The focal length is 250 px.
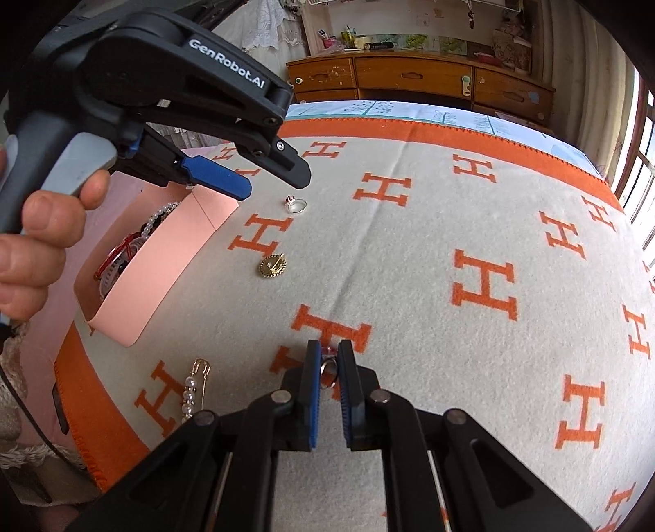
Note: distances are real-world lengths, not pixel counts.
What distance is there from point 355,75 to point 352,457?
1.198m

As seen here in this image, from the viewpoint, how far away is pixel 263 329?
0.484 ft

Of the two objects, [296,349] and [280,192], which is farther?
[280,192]

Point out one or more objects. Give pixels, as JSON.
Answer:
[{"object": "small ring", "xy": [327, 370]}]

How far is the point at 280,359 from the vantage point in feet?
0.441

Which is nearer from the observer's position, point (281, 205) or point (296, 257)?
point (296, 257)

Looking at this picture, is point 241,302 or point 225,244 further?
point 225,244

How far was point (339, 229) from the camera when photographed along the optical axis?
18.4 centimetres

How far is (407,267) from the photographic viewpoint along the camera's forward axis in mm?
154

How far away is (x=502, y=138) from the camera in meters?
0.241

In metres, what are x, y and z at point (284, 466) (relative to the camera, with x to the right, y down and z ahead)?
(-0.022, 0.092, 0.099)

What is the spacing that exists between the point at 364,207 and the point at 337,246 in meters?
0.046

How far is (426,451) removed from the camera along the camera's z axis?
51 millimetres

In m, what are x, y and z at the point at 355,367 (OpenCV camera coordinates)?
(0.011, 0.034, 0.095)

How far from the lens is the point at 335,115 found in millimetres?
353

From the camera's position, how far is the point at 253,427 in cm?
6.3

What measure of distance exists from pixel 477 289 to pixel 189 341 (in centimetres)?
19.3

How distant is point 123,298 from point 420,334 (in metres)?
0.208
